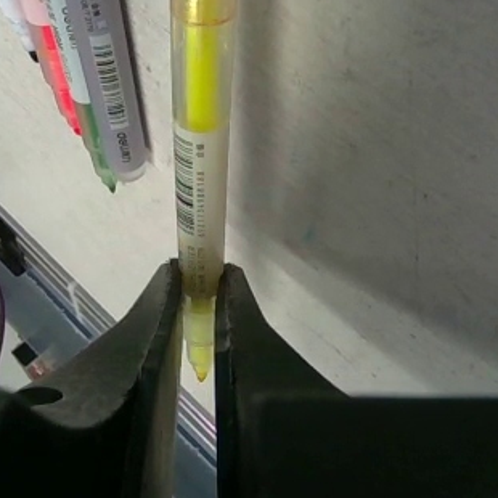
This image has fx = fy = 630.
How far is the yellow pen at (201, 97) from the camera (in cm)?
10.5
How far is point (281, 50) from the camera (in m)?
0.107
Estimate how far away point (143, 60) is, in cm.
14.3
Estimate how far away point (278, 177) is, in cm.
13.4
